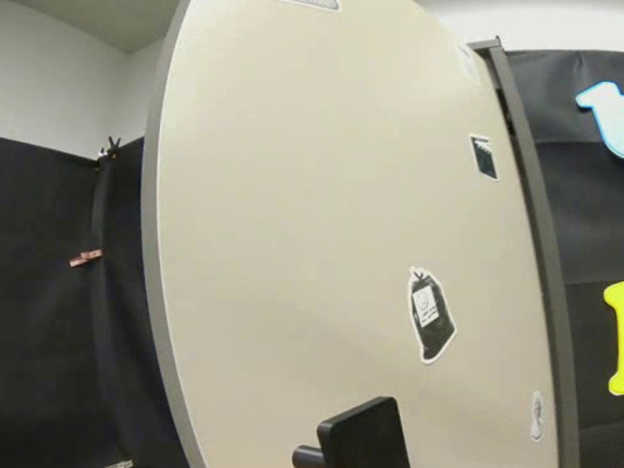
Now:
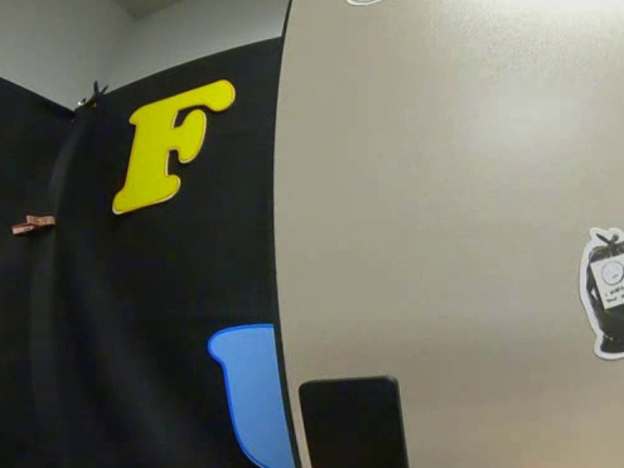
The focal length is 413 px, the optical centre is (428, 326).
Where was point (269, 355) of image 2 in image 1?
hidden
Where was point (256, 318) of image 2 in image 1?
hidden
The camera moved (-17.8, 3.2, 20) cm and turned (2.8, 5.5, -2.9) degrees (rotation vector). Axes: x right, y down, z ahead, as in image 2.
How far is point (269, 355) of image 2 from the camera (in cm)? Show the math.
Same point in image 1: hidden, so can't triangulate
Depth ≈ 62.1 cm
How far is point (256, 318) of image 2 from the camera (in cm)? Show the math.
Same point in image 1: hidden, so can't triangulate
Depth ≈ 62.8 cm
